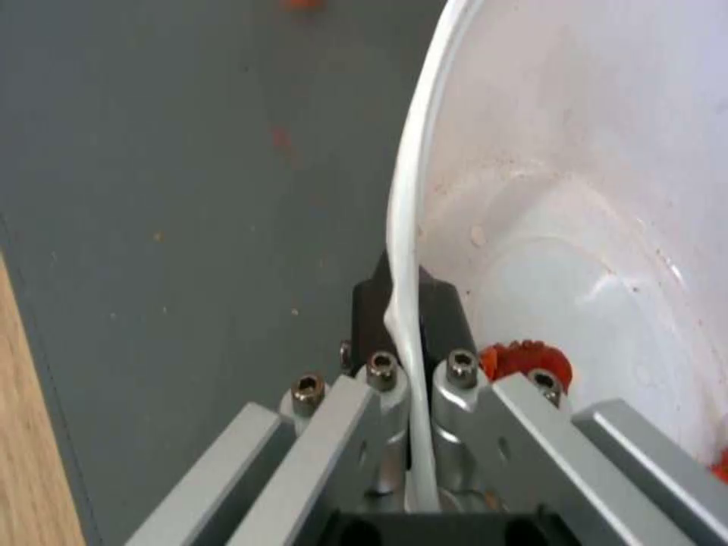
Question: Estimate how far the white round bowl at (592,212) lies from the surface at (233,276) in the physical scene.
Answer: 17.9 cm.

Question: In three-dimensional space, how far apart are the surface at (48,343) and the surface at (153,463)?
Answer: 5.6 cm.

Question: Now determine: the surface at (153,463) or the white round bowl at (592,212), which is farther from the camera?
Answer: The white round bowl at (592,212).

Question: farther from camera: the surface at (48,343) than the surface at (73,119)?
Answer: No.

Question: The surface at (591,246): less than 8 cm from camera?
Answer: No.

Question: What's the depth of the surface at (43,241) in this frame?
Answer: 15.4 cm.

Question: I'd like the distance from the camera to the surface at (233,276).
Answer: 16.5 cm.

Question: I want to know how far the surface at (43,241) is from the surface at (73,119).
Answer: 5.0 cm.

